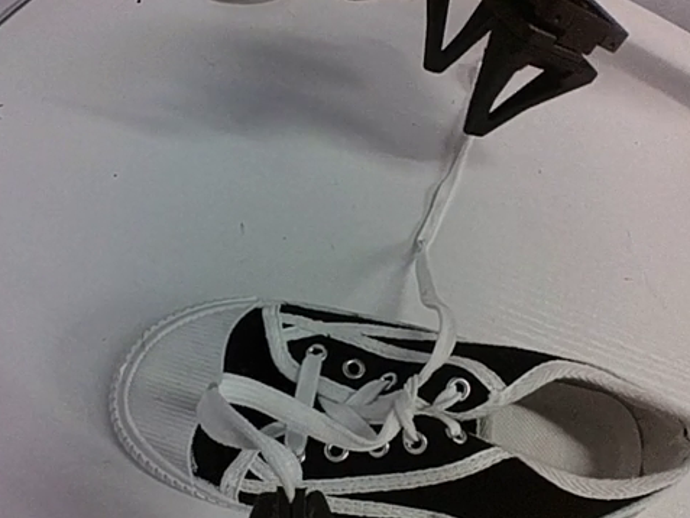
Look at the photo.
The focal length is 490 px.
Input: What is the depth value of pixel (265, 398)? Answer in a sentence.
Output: Pixel (265, 398) is at a depth of 166 mm.
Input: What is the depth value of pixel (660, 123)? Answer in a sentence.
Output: Pixel (660, 123) is at a depth of 359 mm.
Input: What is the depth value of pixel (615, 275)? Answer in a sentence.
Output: Pixel (615, 275) is at a depth of 277 mm.
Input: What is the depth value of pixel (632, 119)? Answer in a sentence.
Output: Pixel (632, 119) is at a depth of 355 mm.
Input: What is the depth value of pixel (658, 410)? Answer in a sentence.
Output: Pixel (658, 410) is at a depth of 158 mm.
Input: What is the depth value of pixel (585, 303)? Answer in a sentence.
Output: Pixel (585, 303) is at a depth of 266 mm.
